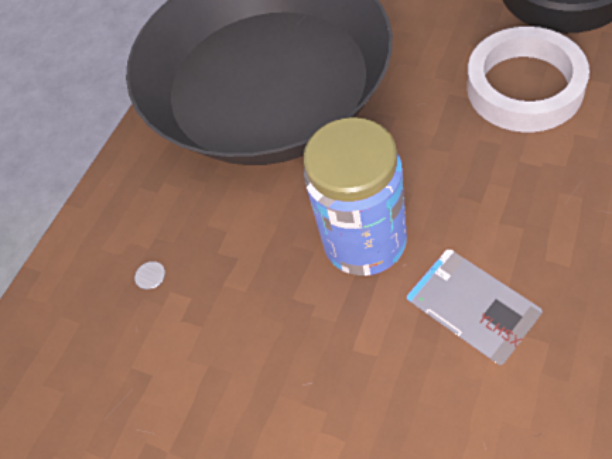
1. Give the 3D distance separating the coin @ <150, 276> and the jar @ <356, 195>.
20.8 cm
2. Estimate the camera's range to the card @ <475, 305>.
49.7 cm
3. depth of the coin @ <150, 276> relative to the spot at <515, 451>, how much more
11.4 cm
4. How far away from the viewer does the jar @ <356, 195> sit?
43.1 cm
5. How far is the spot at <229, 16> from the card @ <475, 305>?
38.9 cm
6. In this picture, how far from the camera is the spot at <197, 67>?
66.7 cm
